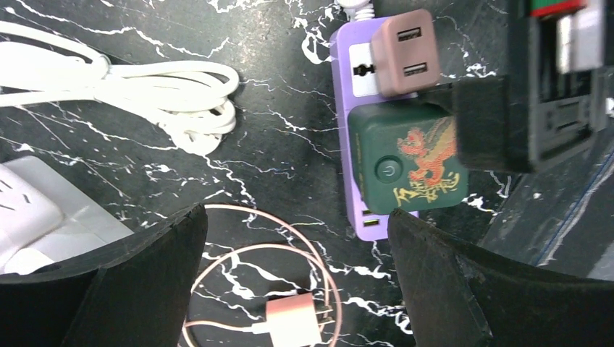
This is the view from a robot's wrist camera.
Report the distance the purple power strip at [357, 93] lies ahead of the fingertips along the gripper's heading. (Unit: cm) 9cm
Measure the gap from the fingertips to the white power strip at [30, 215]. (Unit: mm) 174mm
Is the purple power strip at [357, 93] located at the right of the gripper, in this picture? Yes
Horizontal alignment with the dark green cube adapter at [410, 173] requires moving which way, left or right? Right
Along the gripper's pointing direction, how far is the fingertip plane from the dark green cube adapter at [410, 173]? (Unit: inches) 1in
